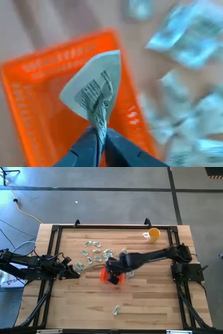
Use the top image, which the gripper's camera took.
[request] In gripper-forward terms, how far away is the bin at column 42, row 130 from the tips? Answer in a sentence.
[reply] Depth-wise, along the approach, the bin at column 42, row 130 lies in front of the fingers by 8.7 cm.
[request] What side-to-side motion aligns the claw with the bin at column 42, row 130? Answer in a sentence.
[reply] Laterally, the bin at column 42, row 130 lies away from the gripper tips by 5.8 cm left.
